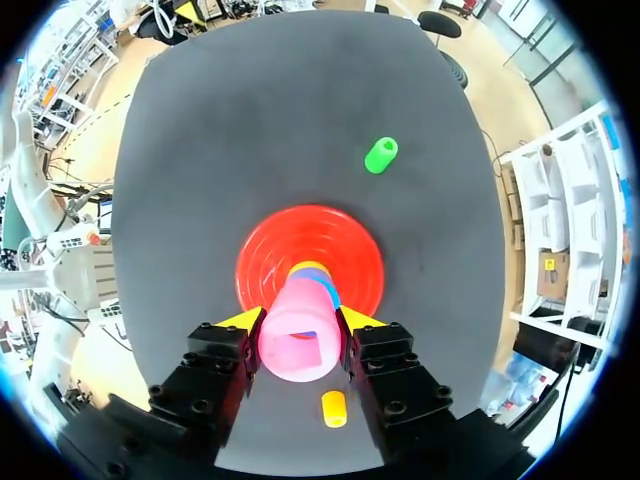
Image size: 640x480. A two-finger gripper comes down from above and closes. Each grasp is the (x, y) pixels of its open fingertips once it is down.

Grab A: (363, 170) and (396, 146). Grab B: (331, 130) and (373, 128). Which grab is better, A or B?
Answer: A

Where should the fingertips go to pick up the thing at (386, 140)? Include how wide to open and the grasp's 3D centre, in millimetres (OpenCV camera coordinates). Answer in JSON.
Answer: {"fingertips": [[362, 146], [395, 170]], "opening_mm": 48, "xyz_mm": [83, -87, 226]}

